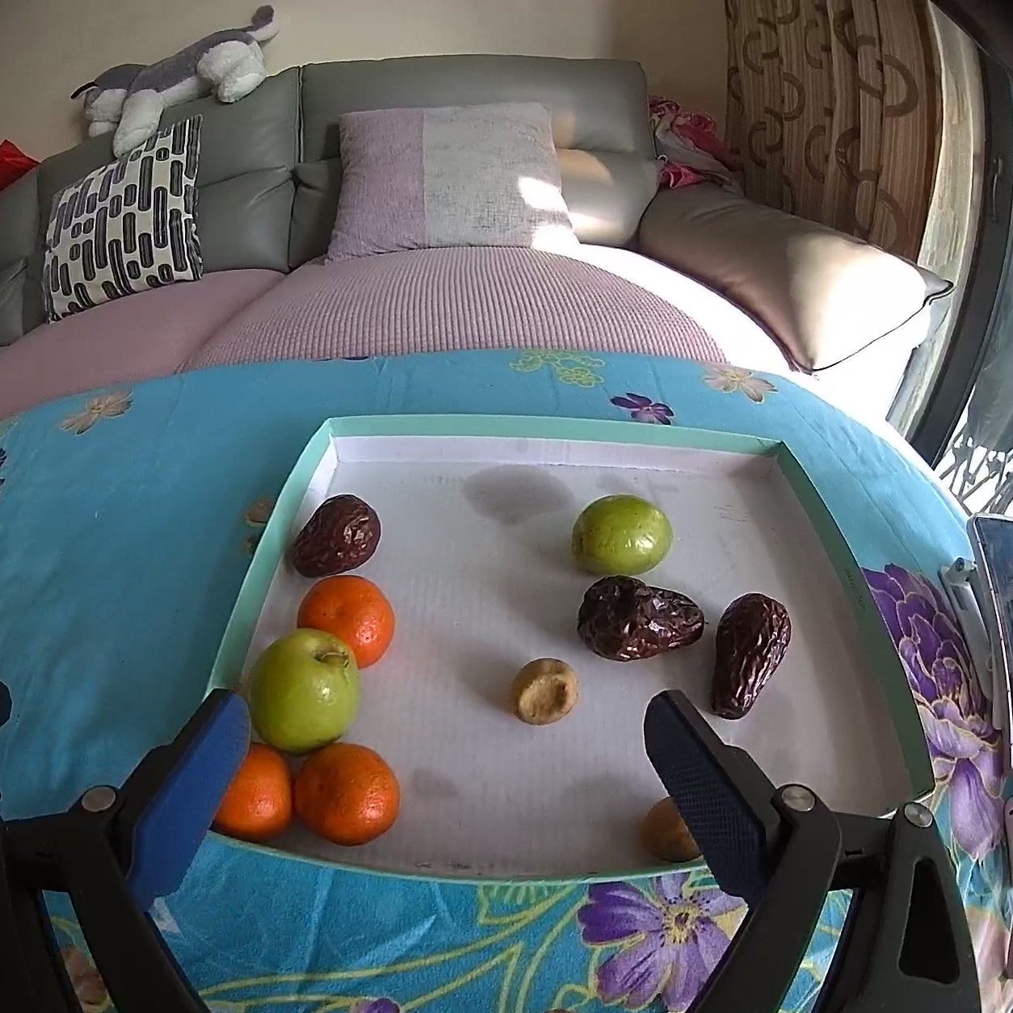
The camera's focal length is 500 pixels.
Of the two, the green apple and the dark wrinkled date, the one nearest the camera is the green apple.
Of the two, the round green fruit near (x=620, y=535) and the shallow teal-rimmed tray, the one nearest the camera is the round green fruit.
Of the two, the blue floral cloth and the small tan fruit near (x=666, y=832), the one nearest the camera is the small tan fruit.
